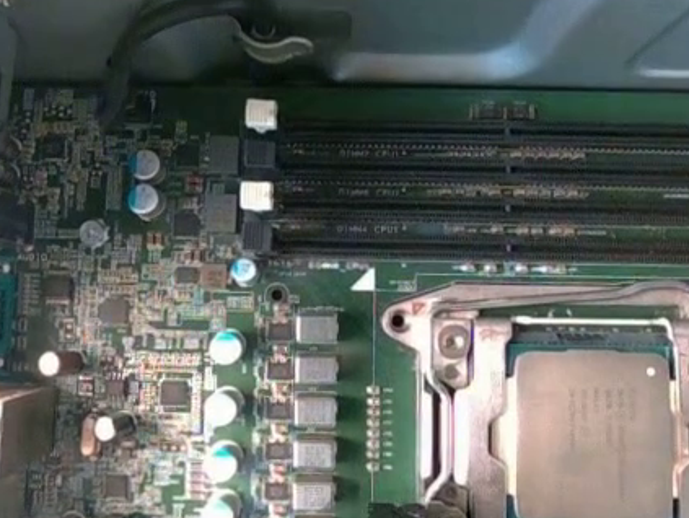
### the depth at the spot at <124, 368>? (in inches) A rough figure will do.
7 in

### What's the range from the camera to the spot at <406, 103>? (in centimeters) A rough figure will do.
17 cm

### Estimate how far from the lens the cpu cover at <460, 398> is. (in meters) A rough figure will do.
0.16 m

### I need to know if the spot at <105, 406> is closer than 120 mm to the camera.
No

